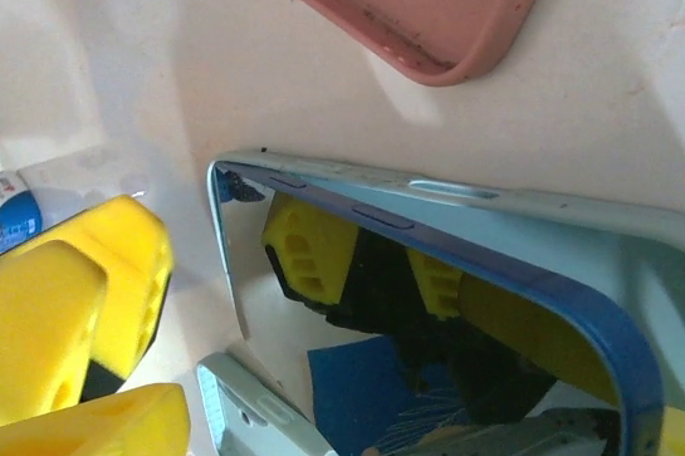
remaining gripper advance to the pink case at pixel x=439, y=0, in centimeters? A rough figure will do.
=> The forward distance from the fingertips along the tool axis to the pink case at pixel x=439, y=0 is 4 centimeters.
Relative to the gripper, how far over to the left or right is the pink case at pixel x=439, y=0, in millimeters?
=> Compared with the fingertips, the pink case at pixel x=439, y=0 sits off to the side by 13 millimeters right.
